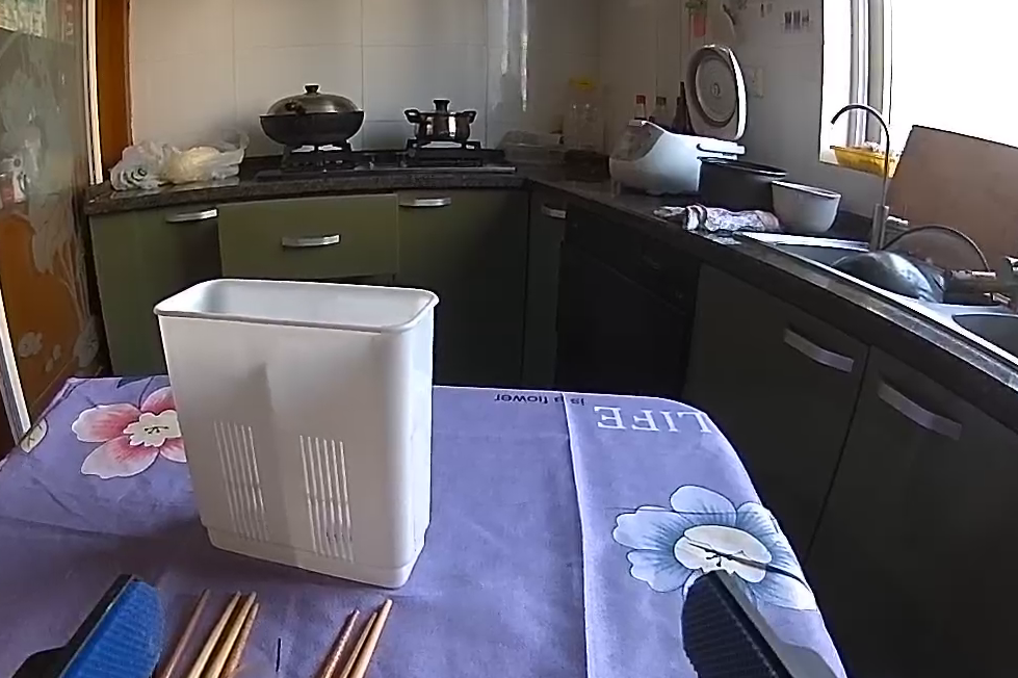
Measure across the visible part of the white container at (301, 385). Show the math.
Real size: about 16.3 cm
Opposite edges: (287, 564), (296, 281)
Apparent size = sqrt((296 - 287)^2 + (564 - 281)^2) = 283 px
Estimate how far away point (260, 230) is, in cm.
158.7
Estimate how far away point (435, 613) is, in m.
0.336
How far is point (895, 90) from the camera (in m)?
1.061
